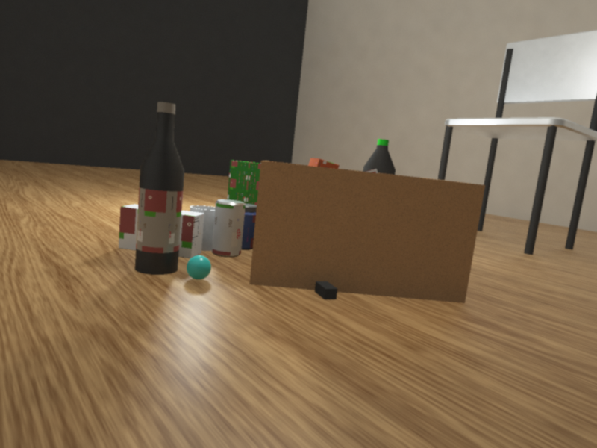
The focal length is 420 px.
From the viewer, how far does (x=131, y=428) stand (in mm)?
335

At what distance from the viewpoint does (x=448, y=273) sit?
0.768m

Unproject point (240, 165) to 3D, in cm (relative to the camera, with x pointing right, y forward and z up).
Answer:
(-16.4, 118.6, 16.6)

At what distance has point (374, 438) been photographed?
0.355 m

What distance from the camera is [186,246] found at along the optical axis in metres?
0.881

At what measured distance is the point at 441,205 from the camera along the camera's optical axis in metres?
0.748

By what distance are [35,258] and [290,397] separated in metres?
0.602

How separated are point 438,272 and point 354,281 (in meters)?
0.155

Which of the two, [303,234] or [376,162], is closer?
[303,234]

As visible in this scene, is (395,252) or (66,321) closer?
(66,321)

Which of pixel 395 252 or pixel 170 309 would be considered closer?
pixel 170 309

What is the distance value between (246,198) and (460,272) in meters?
0.631

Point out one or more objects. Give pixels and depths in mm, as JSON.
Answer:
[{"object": "bottle", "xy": [160, 200], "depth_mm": 726}, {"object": "ball", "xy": [198, 267], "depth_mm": 723}, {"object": "block", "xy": [325, 290], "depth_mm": 707}, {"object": "can", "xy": [227, 228], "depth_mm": 916}]

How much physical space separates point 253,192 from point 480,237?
1034mm

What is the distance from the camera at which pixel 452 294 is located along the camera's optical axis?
2.543 feet

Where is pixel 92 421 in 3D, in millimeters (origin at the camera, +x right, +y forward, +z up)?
(-166, 338, -159)

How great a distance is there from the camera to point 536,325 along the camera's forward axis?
698mm

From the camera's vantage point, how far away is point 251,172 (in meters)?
1.185
